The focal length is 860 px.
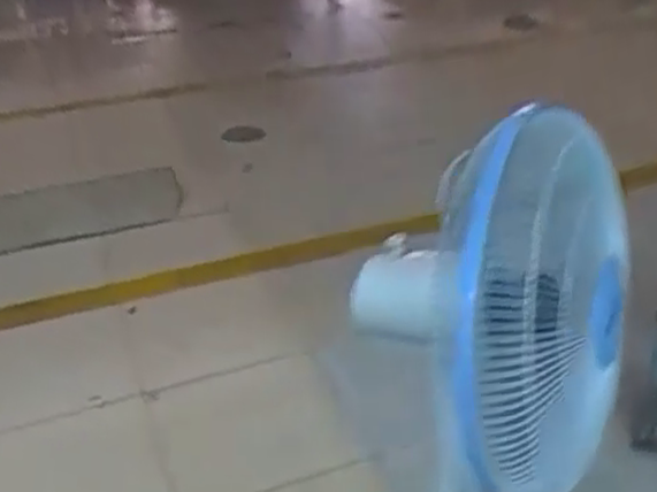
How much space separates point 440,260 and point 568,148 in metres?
0.208

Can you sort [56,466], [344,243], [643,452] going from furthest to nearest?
[344,243], [56,466], [643,452]

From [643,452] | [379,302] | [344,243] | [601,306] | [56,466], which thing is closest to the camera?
[601,306]

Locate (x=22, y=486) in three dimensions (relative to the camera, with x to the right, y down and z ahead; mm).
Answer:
(-663, 525, 1917)

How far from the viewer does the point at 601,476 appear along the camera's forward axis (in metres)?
1.694

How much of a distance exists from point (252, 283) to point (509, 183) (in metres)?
1.653

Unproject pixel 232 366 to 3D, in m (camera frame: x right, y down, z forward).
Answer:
(-0.249, 0.317, 2.279)

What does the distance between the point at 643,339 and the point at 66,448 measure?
1.291 m

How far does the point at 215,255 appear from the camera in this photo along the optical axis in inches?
103.56

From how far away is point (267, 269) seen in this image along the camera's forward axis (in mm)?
2544

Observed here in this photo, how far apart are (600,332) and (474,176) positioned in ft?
0.735

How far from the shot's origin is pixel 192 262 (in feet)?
8.799

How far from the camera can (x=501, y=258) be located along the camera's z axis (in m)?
0.922

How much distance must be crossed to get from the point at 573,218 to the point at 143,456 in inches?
53.34

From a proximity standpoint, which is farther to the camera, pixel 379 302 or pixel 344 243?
pixel 344 243

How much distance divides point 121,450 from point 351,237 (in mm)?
884

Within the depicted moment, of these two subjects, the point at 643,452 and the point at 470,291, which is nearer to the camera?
the point at 470,291

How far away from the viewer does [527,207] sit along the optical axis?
2.817ft

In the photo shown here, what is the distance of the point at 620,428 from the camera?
1.717 metres

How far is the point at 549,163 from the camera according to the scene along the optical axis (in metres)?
0.838

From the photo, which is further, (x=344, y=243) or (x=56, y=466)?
(x=344, y=243)

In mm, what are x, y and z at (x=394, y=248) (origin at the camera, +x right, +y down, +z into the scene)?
(78, 3, 1010)

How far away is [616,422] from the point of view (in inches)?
67.44
